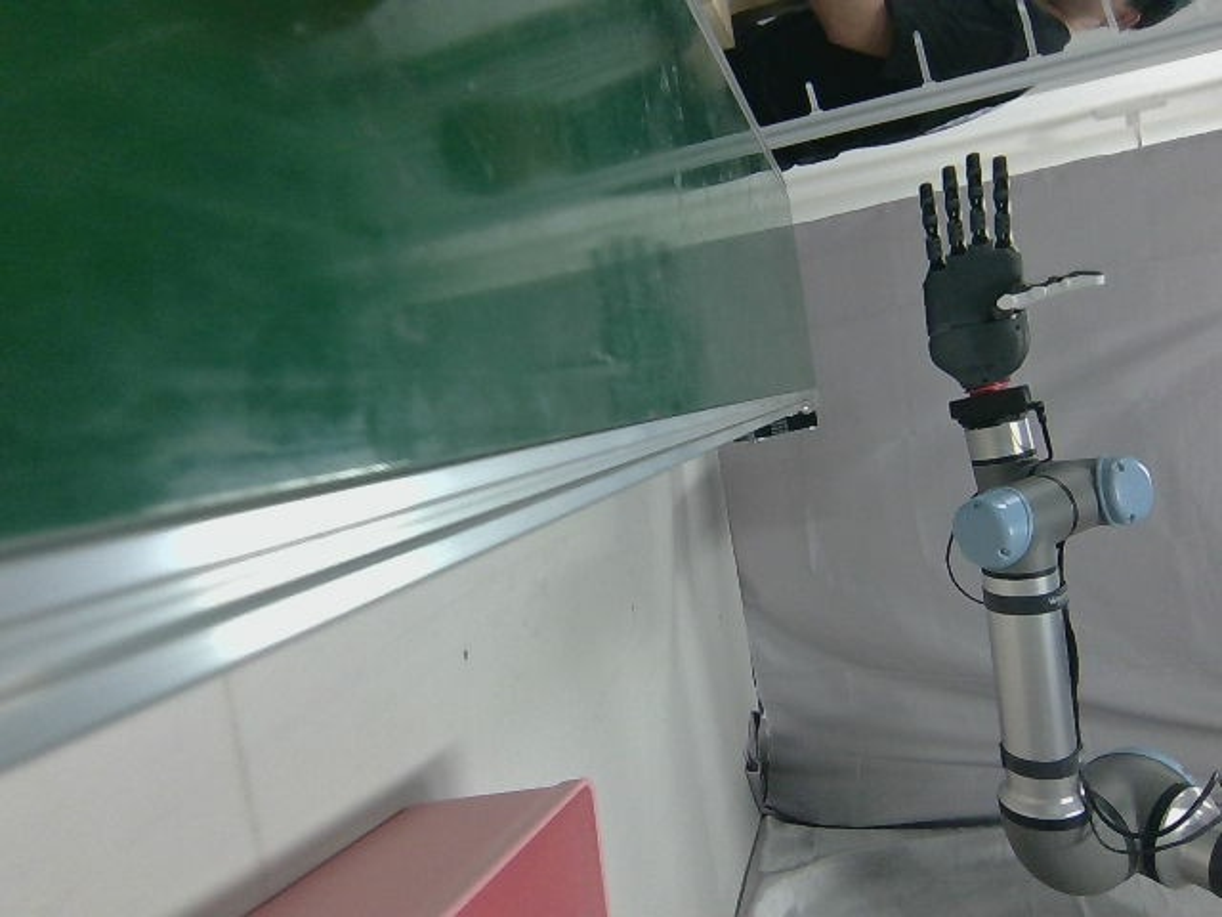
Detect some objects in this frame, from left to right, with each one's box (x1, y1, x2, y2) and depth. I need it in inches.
1. green chalkboard: [0, 0, 811, 543]; 4.6 in
2. red box: [252, 781, 607, 917]; 16.4 in
3. gray curtain: [724, 134, 1222, 827]; 56.3 in

